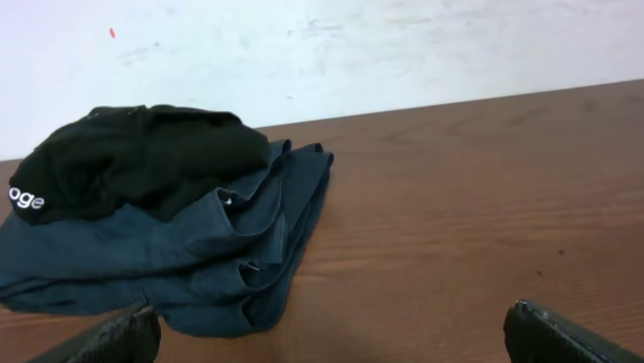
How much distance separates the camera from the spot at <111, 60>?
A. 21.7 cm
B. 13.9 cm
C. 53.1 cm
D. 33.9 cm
C. 53.1 cm
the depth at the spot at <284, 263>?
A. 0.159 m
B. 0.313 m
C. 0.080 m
B. 0.313 m
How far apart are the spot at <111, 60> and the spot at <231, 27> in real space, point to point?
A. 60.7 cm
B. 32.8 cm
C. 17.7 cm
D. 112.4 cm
C. 17.7 cm
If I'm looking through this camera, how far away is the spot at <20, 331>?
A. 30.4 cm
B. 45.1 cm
A. 30.4 cm
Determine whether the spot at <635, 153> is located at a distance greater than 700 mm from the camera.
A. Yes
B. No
B. No
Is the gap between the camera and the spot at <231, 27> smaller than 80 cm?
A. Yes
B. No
A. Yes
